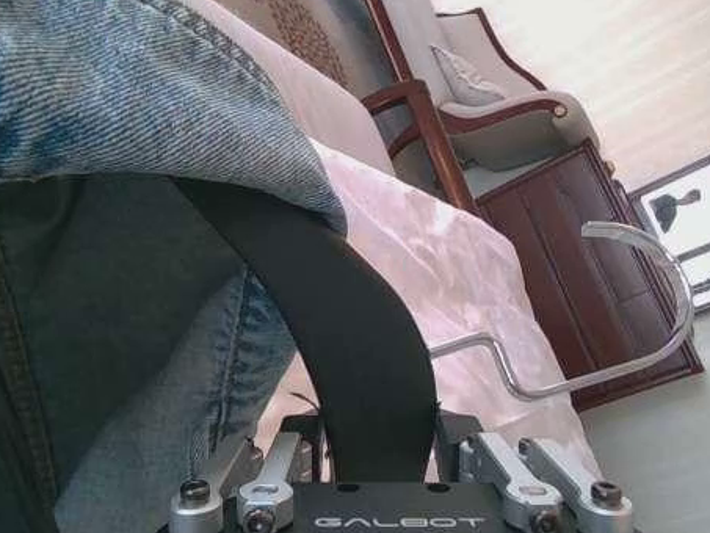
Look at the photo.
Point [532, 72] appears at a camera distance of 353.0 cm.
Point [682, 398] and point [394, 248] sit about 274.1 cm from each other.
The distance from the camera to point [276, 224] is 18.8 cm.
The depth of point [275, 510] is 11.2 cm.
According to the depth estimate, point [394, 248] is 89.7 cm from the camera.
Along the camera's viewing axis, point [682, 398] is 303.1 cm out.
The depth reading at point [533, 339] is 134.4 cm.
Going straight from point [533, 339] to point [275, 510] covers 130.3 cm.
